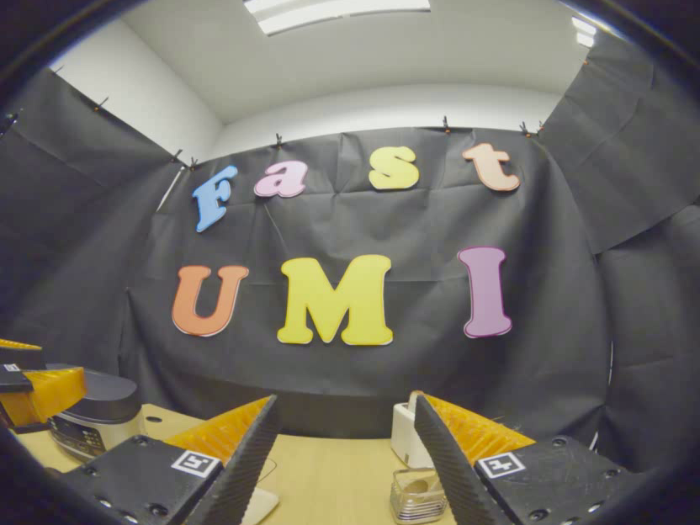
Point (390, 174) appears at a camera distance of 105 centimeters.
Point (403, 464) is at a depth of 50 centimeters.
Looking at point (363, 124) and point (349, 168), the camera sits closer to point (349, 168).
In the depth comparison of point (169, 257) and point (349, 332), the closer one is point (349, 332).
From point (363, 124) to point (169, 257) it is 180 centimeters.
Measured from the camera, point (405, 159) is 109 centimeters away.
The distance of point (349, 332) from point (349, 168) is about 76 centimeters.
